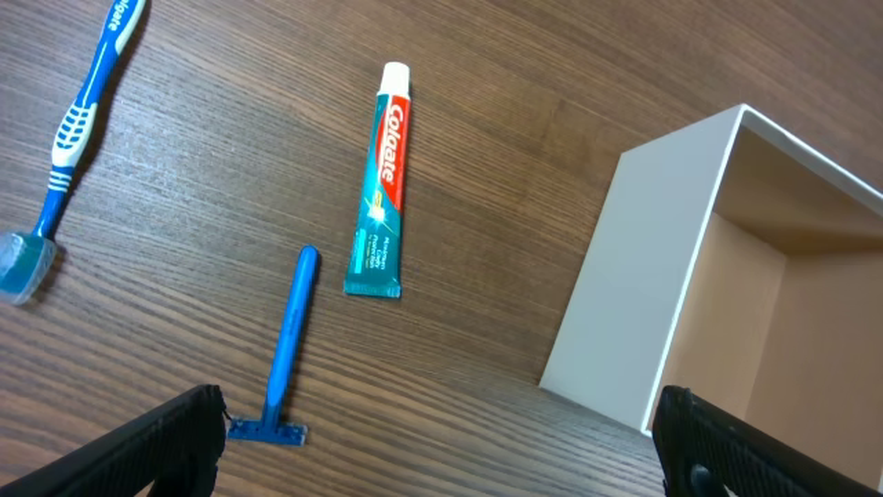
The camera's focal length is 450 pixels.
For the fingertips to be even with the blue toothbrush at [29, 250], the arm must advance 0.126 m.
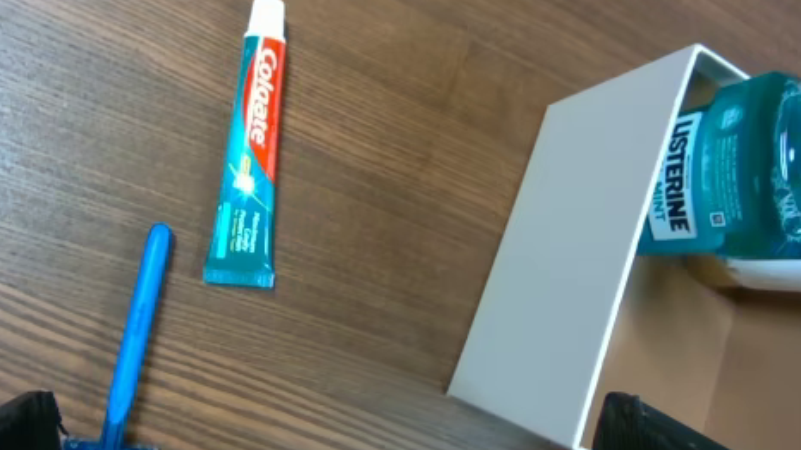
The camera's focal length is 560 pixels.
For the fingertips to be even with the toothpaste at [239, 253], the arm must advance 0.165 m.
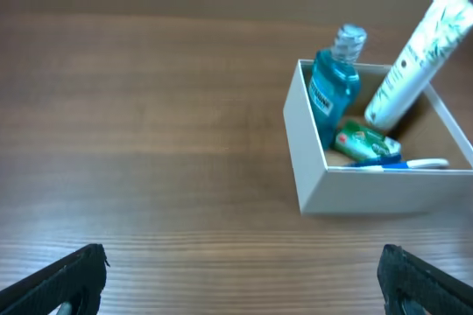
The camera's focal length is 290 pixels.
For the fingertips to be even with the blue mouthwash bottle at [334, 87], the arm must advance 0.272 m.
